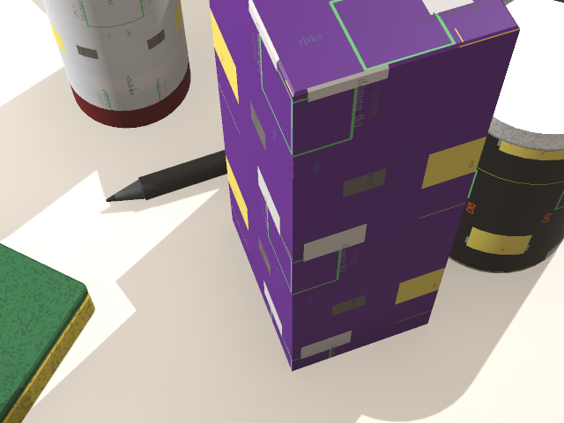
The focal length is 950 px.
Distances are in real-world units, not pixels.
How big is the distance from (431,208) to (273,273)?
78 millimetres

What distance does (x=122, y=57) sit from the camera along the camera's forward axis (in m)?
0.435

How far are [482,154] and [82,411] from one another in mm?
200

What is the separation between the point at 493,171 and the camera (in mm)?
368

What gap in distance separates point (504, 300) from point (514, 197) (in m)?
0.072

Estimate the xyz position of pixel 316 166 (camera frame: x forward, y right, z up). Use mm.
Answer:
(277, 10, 13)

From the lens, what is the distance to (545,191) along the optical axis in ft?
1.224

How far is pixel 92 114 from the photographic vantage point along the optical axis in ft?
1.579

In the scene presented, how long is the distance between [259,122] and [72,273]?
175 millimetres

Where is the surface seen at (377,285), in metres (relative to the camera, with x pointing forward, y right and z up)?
(0.368, 0.037, -0.029)

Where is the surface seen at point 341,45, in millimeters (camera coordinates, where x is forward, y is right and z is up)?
(252, 16, 44)

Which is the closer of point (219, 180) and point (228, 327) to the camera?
point (228, 327)

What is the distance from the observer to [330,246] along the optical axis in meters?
0.325

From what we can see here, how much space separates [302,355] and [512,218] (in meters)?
0.105

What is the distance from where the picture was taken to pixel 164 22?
434 millimetres

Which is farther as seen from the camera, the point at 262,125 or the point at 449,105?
the point at 262,125

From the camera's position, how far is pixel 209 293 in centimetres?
43.6

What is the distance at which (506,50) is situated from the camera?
0.261 meters

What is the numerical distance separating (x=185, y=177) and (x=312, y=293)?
0.415ft

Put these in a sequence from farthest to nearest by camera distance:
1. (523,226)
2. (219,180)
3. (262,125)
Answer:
(219,180) > (523,226) > (262,125)

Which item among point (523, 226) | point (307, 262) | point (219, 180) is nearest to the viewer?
point (307, 262)

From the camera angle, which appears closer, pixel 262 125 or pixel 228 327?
pixel 262 125

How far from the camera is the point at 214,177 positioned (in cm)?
46.3
